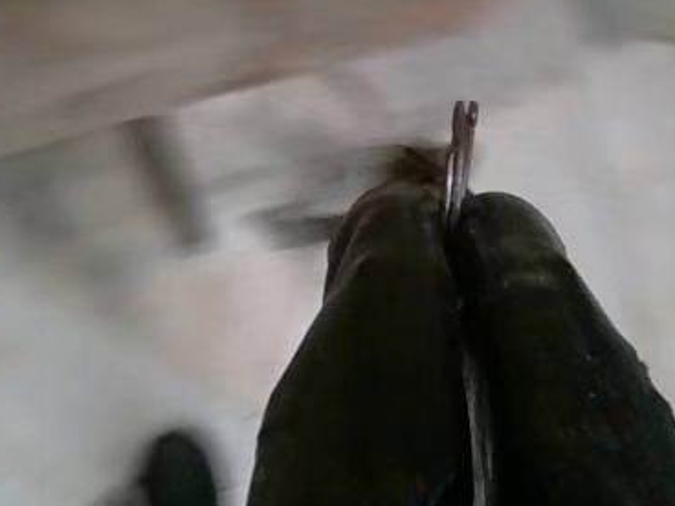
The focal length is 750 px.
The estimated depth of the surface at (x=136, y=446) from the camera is 650 millimetres.
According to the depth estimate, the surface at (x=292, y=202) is 681 millimetres from the camera.
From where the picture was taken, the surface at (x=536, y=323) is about 65 millimetres away.
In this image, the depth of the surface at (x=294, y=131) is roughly 683 millimetres.
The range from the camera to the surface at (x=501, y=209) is 83 millimetres.
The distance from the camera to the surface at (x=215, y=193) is 664 millimetres.
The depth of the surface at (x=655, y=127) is 782 millimetres.
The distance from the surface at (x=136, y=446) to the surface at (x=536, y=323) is 633 millimetres.
